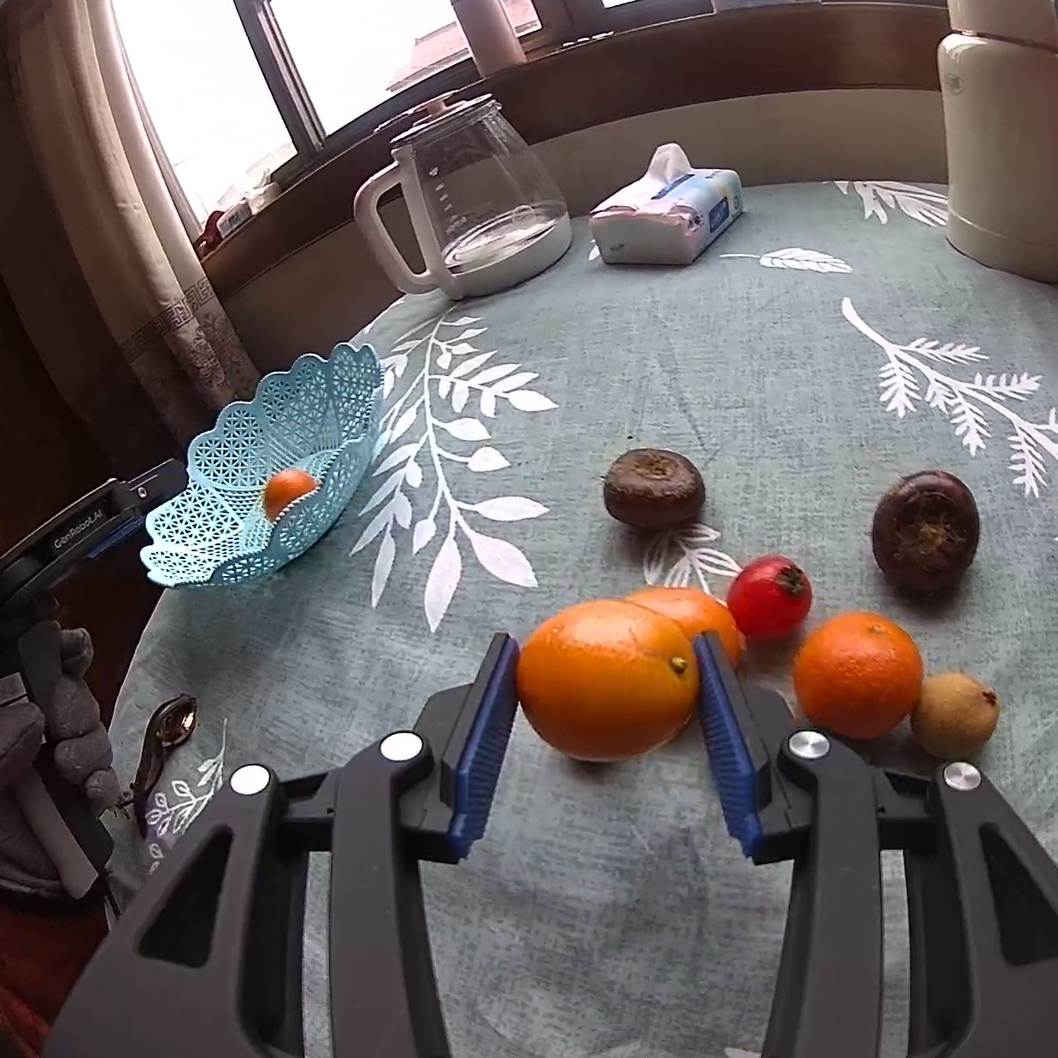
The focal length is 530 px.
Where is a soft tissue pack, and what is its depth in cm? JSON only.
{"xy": [669, 214], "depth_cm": 36.3}
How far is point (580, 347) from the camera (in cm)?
33.5
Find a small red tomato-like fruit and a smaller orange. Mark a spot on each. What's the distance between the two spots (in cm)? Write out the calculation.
Small red tomato-like fruit: pixel (769, 596), depth ≈ 15.9 cm
Smaller orange: pixel (697, 612), depth ≈ 15.7 cm
Offset in the image plane ≈ 2.4 cm
Depth offset = 15.9 − 15.7 = 0.2 cm
Total distance = √(offset in the image plane² + depth offset²) = √(2.4² + 0.2²) = 2.4 cm
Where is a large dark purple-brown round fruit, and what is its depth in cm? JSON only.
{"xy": [925, 527], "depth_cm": 15.6}
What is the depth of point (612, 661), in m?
0.10
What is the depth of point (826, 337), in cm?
27.1
